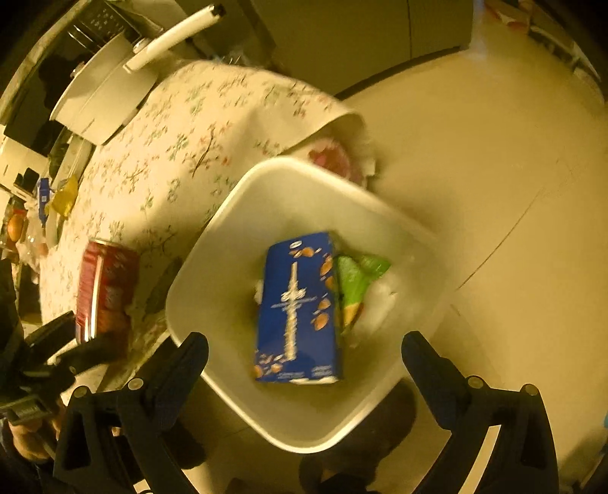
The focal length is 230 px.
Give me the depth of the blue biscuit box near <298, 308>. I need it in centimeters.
24.6

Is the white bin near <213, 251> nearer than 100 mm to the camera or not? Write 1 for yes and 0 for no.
0

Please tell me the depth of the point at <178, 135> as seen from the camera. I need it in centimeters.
20.7

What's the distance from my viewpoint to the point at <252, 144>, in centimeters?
20.6

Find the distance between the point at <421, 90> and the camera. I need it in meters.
0.466

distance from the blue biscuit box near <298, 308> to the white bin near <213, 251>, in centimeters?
11.1

